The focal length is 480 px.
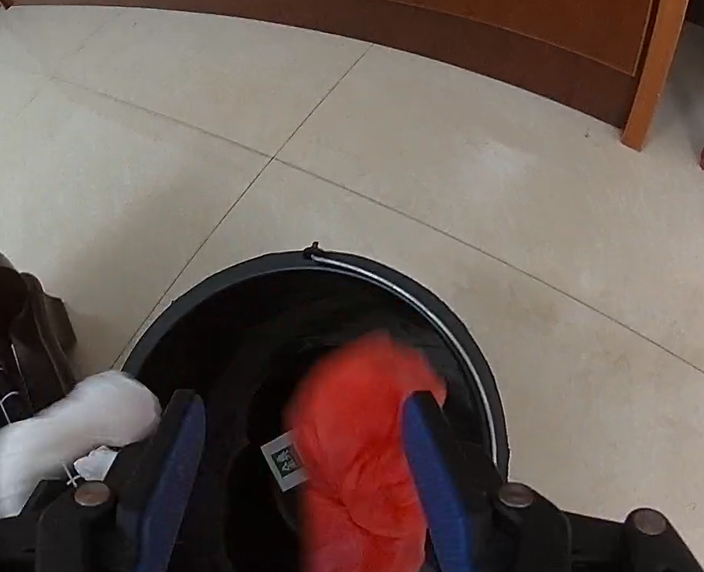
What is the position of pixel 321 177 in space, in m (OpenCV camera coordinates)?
(-0.039, -0.144, 0.619)

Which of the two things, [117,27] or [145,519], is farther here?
[117,27]

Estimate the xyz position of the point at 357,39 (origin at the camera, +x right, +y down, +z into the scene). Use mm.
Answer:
(17, -415, 730)

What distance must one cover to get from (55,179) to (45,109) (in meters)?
0.287

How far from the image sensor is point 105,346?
57.4 cm

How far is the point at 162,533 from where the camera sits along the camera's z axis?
0.074m

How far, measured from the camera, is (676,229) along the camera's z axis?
19.45 inches

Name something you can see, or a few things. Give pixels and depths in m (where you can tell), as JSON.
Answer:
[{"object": "red bag", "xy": [358, 490]}, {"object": "bin", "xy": [482, 366], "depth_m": 0.242}, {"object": "white paper", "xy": [71, 428]}]

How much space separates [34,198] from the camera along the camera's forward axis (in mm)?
744

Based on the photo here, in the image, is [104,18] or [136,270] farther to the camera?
[104,18]

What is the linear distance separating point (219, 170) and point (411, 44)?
0.355 metres

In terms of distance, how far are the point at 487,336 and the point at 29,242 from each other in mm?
748

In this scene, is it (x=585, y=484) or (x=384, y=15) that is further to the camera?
(x=384, y=15)

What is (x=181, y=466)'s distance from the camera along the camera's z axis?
3.61 inches

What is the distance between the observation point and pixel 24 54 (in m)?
1.074

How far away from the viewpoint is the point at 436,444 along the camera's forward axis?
97 mm

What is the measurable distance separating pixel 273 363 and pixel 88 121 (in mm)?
733

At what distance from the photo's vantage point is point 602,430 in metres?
0.426
